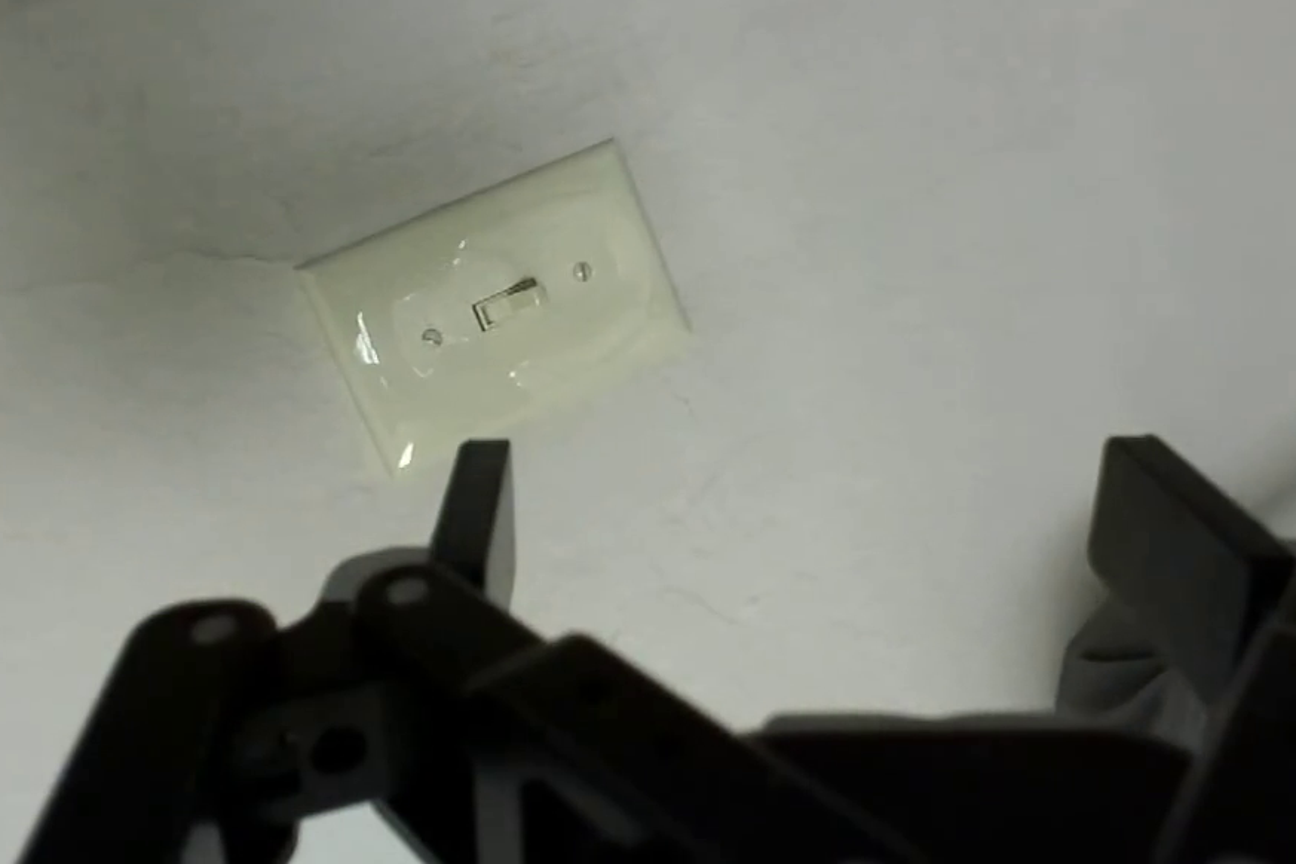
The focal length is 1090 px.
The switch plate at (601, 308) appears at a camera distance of 40 centimeters.
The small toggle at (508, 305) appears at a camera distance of 39 centimeters.
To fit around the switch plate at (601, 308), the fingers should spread 8 centimeters.
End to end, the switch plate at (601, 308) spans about 12 centimeters.
